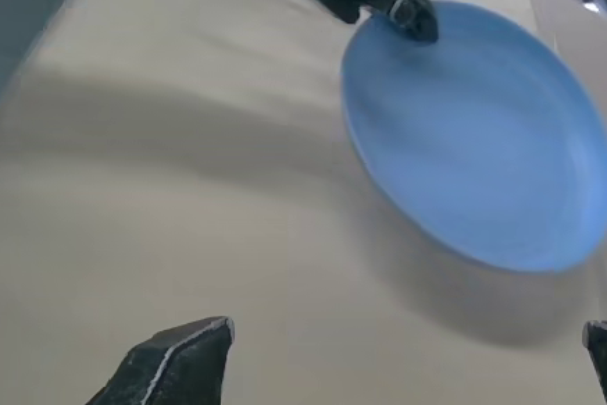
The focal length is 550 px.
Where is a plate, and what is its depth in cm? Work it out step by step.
Pixel: (488, 137)
Edge pixels: (363, 23), (598, 245)
Apparent size = sqrt((598 - 363)^2 + (245 - 23)^2) = 323 px
Physical size ≈ 20.3 cm
Depth = focal length * physical size / apparent size = 550 * 20.3 / 323 = 34.6 cm
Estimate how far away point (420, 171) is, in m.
0.335
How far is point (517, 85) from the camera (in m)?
0.397
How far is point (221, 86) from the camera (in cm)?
34.4
